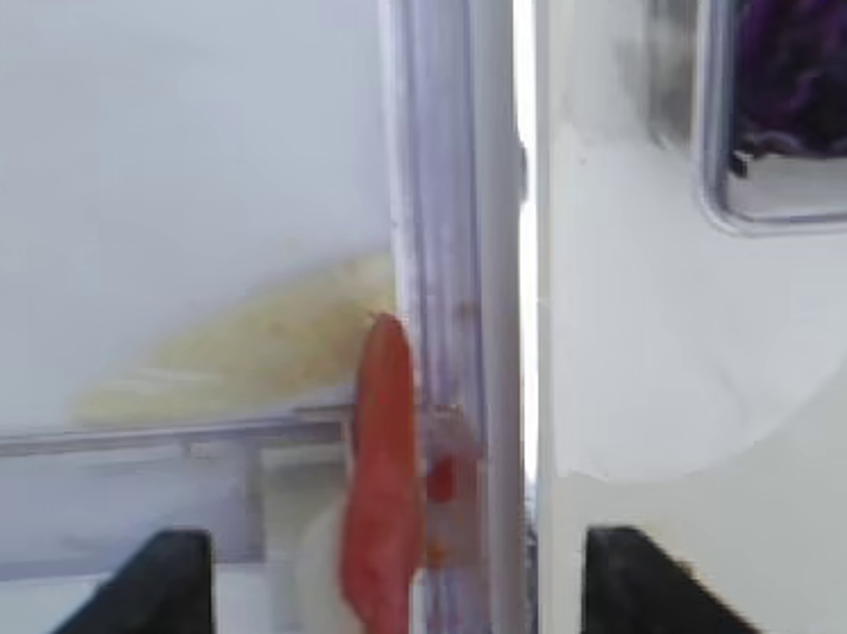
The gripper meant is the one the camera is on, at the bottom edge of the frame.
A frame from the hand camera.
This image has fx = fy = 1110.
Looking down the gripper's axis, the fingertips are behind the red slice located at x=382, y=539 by 2.7 in.
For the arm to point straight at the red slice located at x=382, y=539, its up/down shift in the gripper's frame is 1.3 in down.
